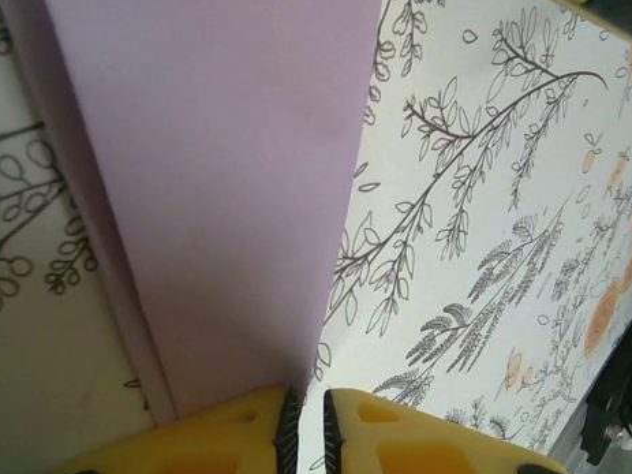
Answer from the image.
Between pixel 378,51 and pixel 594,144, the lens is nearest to pixel 378,51.
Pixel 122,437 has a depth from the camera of 72mm.
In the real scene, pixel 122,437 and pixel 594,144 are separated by 170mm, point to point.
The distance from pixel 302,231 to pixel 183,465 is 37mm.
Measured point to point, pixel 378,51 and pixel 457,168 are 40mm apart.
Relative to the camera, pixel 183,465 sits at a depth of 71mm.
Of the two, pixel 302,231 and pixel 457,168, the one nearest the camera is pixel 302,231.
